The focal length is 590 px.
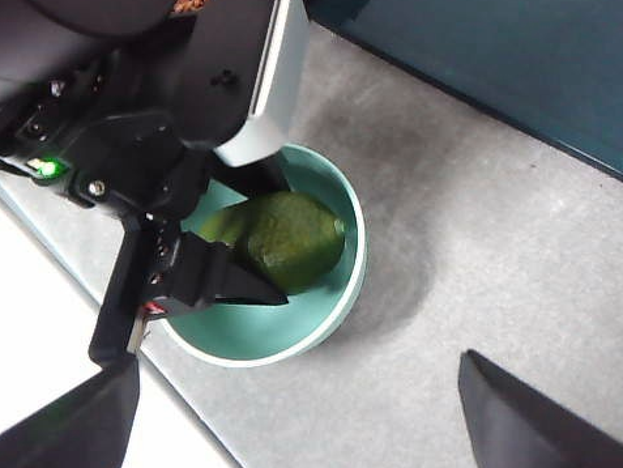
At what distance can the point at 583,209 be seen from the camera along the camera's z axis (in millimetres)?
305

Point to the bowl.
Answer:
[329,310]

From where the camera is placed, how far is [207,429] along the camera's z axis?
0.339 m

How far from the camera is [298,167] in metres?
0.316

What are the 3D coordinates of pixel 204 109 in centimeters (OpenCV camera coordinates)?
(-3.4, -3.9, 18.4)

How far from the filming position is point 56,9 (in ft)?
0.441

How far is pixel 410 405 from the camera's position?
0.995 feet

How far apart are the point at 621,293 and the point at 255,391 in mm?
195

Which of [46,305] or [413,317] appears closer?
[413,317]

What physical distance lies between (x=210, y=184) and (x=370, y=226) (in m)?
0.094

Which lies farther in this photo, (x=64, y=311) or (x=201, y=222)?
(x=64, y=311)

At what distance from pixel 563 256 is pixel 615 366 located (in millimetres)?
57

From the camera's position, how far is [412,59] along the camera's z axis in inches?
14.23

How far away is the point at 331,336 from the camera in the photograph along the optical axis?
1.078ft

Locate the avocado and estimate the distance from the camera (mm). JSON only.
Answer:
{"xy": [286, 238], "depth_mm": 277}

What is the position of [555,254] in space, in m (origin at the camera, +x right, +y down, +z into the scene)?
(0.124, 0.010, 0.303)

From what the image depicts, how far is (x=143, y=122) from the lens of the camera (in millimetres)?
197

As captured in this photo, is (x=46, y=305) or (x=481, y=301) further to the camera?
(x=46, y=305)

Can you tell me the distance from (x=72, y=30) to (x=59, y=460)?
9.8cm
